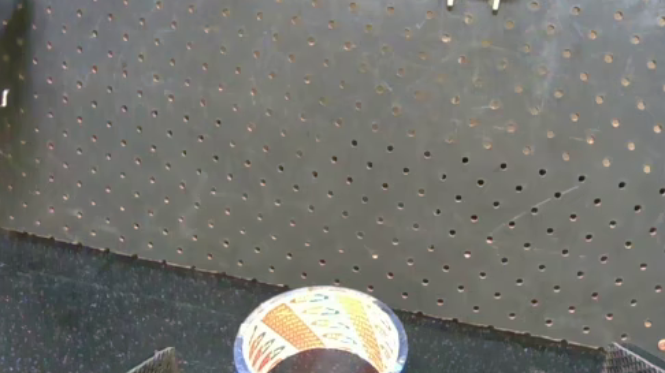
[request] Is the tape roll at pixel (331, 319) on the gripper's right or left side?
[reply] left
[request] I need the approach-axis distance from the fingertips to the tape roll at pixel (331, 319). Use centimetres. Leave out the unit.
[reply] 14.1
